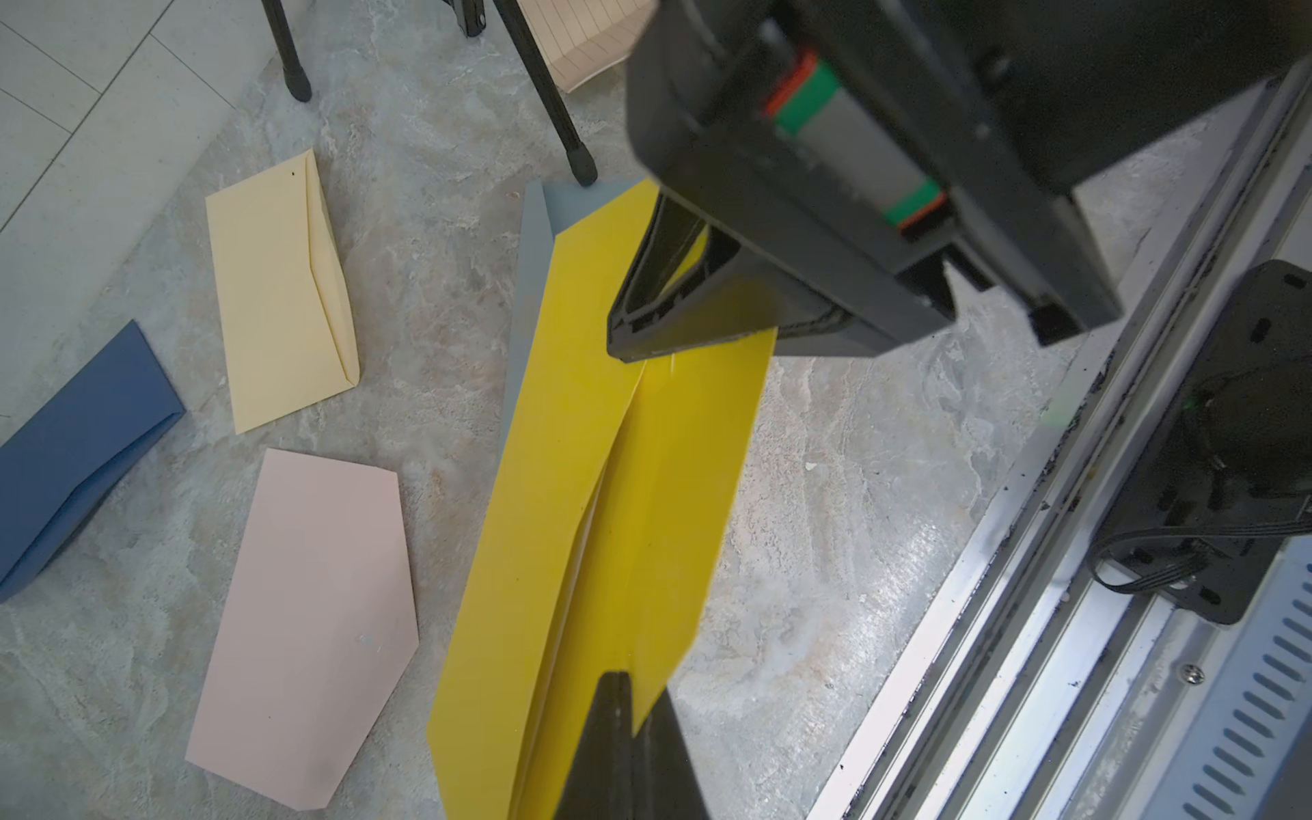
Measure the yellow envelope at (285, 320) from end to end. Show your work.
True size: about 21.1 cm
Edge pixels: (263, 171), (299, 409)
Size in pixels = sqrt((299 - 263)^2 + (409 - 171)^2) = 241 px
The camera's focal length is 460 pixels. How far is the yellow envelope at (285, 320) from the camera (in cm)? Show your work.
Distance from the camera = focal length * true size / size in pixels = 460 * 21.1 / 241 = 40.3 cm
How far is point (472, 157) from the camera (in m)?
0.377
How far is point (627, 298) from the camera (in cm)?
12.3
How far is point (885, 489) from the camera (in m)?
0.294
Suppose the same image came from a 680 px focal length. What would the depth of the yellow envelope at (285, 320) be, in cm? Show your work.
Distance from the camera = focal length * true size / size in pixels = 680 * 21.1 / 241 = 59.5 cm
